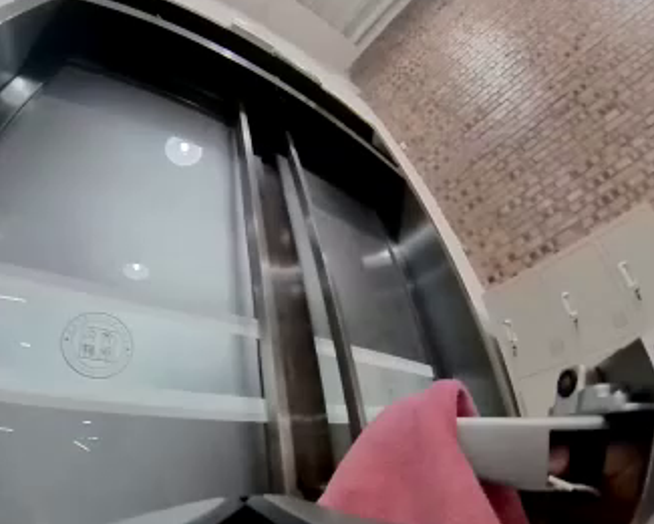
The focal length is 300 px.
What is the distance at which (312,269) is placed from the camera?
3.169 feet

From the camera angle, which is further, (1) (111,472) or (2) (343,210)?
(2) (343,210)

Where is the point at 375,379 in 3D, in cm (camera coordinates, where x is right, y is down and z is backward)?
(16.2, 35.5, -91.8)

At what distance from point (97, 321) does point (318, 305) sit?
1.959 ft

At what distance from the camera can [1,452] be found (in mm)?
201

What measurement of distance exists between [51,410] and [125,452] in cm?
14.1

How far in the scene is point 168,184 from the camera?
77.2 centimetres

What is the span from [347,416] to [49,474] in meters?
0.665

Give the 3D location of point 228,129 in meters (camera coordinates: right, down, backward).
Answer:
(-0.361, -0.543, -1.188)

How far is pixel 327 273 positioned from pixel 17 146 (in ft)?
2.920

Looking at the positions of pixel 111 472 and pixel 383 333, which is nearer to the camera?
pixel 111 472

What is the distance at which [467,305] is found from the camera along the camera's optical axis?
1390 millimetres

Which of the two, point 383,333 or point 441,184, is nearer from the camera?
point 383,333

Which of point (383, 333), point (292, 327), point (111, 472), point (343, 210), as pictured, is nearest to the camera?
point (111, 472)

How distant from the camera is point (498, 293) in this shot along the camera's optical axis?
58.38 inches

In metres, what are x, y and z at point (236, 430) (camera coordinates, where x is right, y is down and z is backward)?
(-0.161, 0.318, -0.498)

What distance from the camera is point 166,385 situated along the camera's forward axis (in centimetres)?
45.3

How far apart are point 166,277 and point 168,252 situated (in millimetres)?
70

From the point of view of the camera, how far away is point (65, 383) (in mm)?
331

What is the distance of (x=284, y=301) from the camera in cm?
78.9

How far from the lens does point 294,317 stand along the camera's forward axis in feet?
2.562

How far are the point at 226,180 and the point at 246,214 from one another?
0.167 metres

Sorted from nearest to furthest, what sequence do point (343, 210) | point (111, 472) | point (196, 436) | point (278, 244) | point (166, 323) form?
point (111, 472)
point (196, 436)
point (166, 323)
point (278, 244)
point (343, 210)
